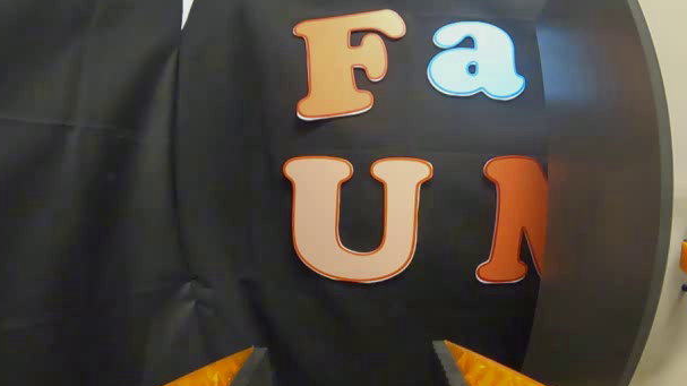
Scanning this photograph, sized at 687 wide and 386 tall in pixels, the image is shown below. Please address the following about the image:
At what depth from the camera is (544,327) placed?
531mm

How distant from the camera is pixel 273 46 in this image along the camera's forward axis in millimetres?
860

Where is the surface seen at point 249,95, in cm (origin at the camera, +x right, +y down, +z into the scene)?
(-23.8, -27.9, 86.3)

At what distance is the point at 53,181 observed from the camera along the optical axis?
49.4 centimetres

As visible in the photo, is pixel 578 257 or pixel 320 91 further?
pixel 320 91

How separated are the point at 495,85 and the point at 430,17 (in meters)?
0.269

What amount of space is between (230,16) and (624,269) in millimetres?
1100

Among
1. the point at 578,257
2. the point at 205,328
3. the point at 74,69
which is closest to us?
the point at 578,257

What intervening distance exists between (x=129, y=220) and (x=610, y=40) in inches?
35.34

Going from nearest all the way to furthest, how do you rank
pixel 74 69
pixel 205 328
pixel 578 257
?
pixel 578 257, pixel 74 69, pixel 205 328

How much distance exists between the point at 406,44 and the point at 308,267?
657mm

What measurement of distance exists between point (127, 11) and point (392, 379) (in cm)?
121.9

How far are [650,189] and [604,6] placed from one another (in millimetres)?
265

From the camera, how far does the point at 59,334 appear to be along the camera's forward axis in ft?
1.471

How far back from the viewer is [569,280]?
46.1 centimetres

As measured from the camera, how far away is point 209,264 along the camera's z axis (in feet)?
2.639

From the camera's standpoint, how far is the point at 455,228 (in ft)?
2.456

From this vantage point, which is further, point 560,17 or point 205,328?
point 205,328

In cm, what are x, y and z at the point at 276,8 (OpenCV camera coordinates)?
(-18.9, -58.4, 87.8)

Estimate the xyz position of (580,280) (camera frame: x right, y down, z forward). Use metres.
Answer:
(0.341, 0.145, 0.429)

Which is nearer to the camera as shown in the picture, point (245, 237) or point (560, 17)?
point (560, 17)

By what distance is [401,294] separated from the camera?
769 millimetres

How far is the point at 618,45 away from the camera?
0.301 meters
